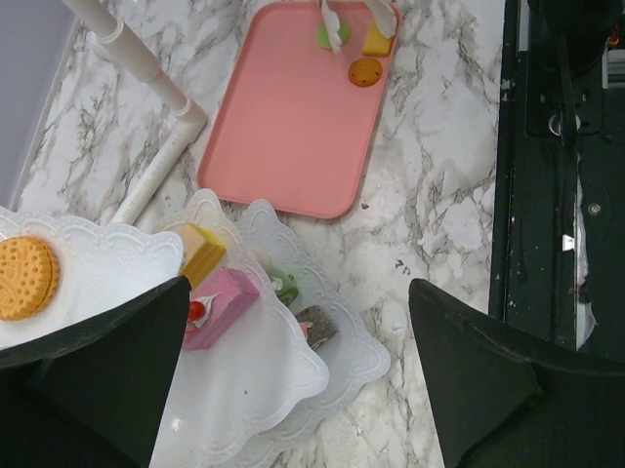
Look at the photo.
direction to move the orange biscuit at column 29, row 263 to reach the pink rectangular tray at column 294, row 127, left or right: right
In image terms, the vertical direction the pink rectangular tray at column 294, row 127 must move to reach the orange biscuit is down.
the orange biscuit is the destination; in depth from the camera, the pink rectangular tray at column 294, row 127 goes closer
